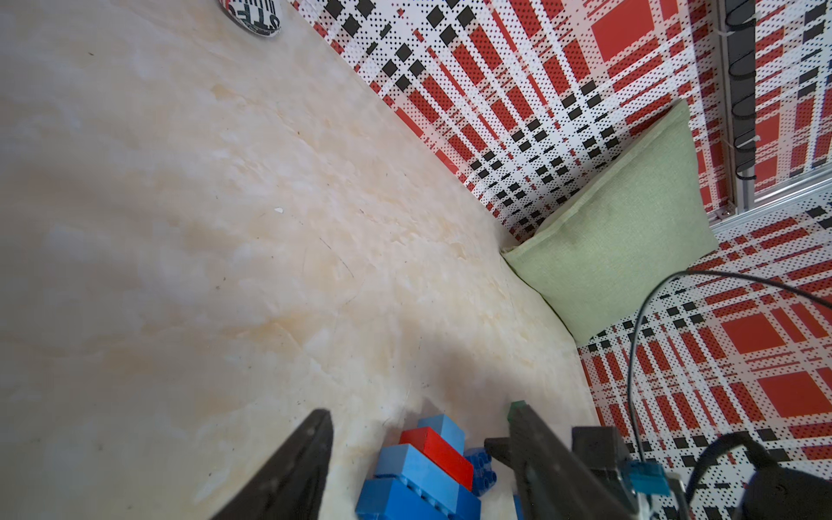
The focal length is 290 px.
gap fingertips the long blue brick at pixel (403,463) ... 144 mm
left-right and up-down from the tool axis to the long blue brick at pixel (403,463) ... left: 12 mm, down: 130 mm
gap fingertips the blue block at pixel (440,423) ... 182 mm
